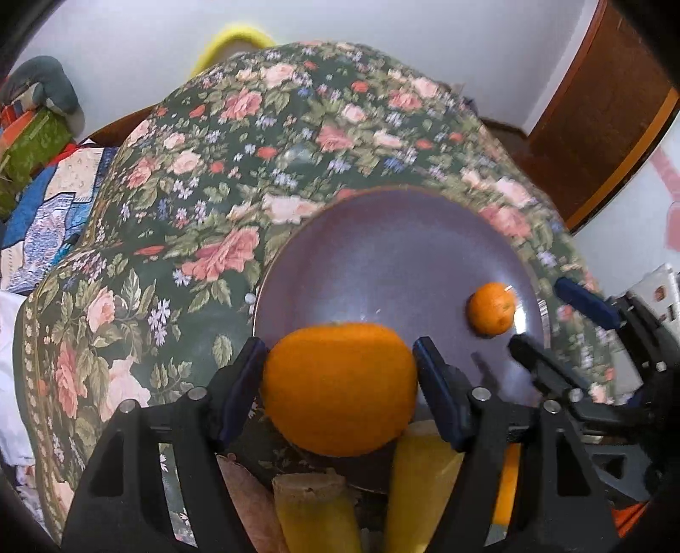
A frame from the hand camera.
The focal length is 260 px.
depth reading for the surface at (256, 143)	27.7 centimetres
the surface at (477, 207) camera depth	22.6 centimetres
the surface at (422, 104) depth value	34.5 centimetres
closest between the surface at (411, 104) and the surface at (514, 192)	the surface at (514, 192)
